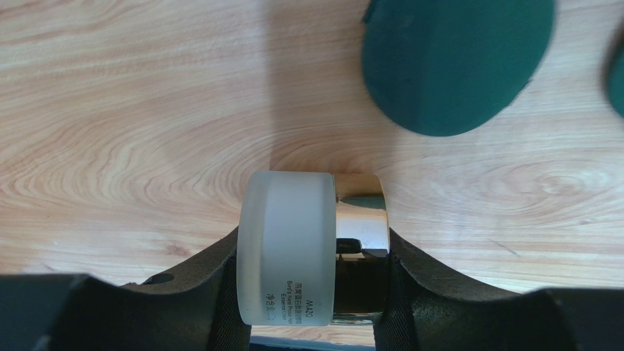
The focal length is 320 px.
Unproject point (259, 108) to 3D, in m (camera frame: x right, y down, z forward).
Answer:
(-0.022, -0.027, 0.122)

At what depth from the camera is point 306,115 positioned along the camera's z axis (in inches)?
4.76

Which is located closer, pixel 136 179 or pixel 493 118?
pixel 493 118

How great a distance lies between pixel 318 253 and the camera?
0.303 feet

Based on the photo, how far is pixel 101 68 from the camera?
0.122 meters

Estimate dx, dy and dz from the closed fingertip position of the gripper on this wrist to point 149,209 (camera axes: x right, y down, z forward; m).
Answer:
(-0.092, -0.002, 0.027)

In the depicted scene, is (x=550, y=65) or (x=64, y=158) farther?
(x=64, y=158)

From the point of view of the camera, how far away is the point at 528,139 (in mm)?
113

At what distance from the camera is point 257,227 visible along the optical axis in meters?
0.094

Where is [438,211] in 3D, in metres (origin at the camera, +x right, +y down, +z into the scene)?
(0.055, 0.015, 0.142)

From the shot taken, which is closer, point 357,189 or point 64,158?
point 357,189

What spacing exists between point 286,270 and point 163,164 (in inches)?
3.71

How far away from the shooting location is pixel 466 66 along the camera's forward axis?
92 millimetres

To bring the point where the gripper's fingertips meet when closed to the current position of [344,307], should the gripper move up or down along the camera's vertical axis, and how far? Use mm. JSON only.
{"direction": "down", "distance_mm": 20}

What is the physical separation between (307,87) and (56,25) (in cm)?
9.4

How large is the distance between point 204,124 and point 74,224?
5.41 inches

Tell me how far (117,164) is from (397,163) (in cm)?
13.4

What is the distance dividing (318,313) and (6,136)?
178mm

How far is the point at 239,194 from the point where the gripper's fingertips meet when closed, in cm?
3.9

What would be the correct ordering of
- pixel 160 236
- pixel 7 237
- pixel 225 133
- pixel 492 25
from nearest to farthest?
pixel 492 25
pixel 225 133
pixel 160 236
pixel 7 237

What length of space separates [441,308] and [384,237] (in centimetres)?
4.4

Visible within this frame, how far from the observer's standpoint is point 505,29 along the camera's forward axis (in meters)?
0.085

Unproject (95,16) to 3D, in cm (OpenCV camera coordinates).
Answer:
(-7.7, -5.7, 10.9)

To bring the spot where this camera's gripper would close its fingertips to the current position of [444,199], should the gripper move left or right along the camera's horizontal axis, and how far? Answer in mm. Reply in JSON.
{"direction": "right", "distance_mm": 56}

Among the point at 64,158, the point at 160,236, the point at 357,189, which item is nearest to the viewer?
the point at 357,189

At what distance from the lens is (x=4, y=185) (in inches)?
7.28

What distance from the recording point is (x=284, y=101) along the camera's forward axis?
119mm
